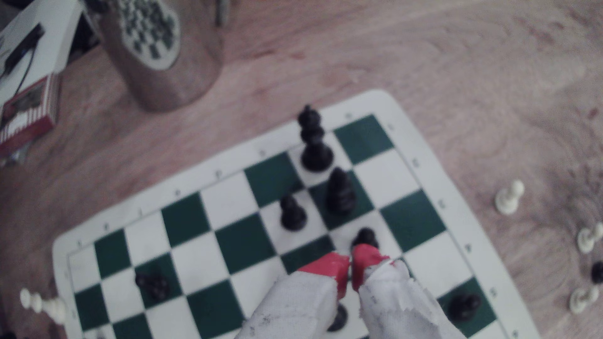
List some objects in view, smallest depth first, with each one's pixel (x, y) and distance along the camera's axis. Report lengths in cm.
white chess pawn: [581, 298]; 20.3 cm
white chess pawn: [586, 238]; 22.5 cm
white chess pawn: [56, 308]; 23.5 cm
white chess pawn: [507, 199]; 24.6 cm
green white chessboard: [192, 254]; 26.4 cm
red white box: [32, 113]; 33.5 cm

